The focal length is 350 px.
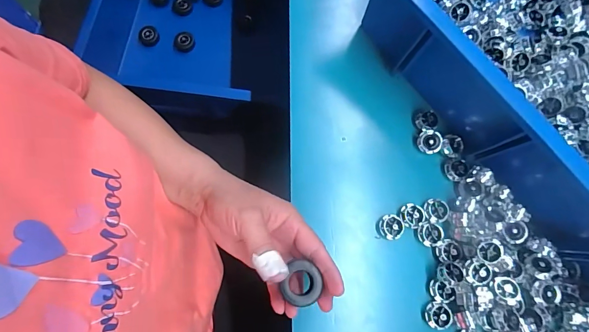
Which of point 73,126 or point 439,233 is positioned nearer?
point 73,126

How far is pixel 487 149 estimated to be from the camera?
14.24 inches

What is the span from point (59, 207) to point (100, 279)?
0.06 meters

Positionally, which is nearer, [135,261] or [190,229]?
[135,261]

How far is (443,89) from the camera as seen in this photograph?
0.39 metres

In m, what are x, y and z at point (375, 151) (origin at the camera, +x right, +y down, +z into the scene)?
(0.092, -0.017, 0.402)

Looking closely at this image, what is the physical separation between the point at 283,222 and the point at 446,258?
0.18 m

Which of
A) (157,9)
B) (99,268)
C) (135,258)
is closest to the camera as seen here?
(99,268)

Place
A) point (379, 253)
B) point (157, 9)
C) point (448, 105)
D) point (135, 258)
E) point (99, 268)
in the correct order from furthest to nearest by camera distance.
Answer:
point (157, 9), point (448, 105), point (379, 253), point (135, 258), point (99, 268)

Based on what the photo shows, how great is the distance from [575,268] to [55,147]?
0.49 metres

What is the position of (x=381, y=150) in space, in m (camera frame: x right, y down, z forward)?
(0.098, -0.018, 0.403)

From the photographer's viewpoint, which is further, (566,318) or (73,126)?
(566,318)

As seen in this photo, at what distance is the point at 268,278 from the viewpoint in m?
0.28

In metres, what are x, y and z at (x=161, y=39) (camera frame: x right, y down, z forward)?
(-0.272, -0.258, 0.688)

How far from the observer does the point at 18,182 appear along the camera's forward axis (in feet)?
0.64

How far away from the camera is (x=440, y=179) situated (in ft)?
1.30

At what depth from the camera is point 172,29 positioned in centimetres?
69.3

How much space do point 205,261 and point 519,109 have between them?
1.167 feet

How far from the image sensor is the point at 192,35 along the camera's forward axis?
69.0 centimetres

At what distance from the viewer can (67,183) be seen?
0.22 metres

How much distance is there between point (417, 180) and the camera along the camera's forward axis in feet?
1.30

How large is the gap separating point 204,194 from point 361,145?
0.19 m

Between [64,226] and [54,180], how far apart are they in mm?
31
